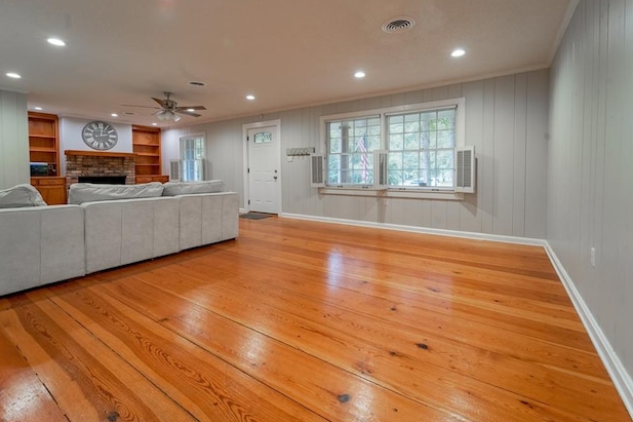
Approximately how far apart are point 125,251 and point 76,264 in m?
0.46

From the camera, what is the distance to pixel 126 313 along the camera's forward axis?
230 centimetres

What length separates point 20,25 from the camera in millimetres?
3023

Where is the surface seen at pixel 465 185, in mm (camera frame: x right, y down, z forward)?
(2152, -371, 4665)

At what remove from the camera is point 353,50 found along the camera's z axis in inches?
144

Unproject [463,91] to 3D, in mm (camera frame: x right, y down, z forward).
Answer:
(2158, -1750, 4745)

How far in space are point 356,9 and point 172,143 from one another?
26.0 ft

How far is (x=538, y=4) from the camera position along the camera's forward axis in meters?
2.68

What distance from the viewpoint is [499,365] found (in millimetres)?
1667

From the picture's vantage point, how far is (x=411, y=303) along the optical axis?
2.46 m

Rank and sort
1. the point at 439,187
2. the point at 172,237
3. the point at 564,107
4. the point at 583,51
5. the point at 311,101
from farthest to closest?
the point at 311,101 > the point at 439,187 > the point at 172,237 > the point at 564,107 > the point at 583,51

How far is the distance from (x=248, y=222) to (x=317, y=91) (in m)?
2.80

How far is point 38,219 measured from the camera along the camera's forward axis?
2.74 meters

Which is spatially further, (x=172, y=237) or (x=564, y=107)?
(x=172, y=237)

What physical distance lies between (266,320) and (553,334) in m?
1.81

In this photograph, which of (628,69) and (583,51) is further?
(583,51)

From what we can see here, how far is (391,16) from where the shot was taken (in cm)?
289

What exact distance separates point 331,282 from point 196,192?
7.63 ft

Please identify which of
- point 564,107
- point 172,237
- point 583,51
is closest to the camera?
point 583,51

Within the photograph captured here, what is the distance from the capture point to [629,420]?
4.20 feet

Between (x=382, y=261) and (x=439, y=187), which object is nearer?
(x=382, y=261)

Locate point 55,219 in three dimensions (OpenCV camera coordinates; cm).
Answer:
(-230, 7, 285)

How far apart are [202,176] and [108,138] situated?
2.61 metres
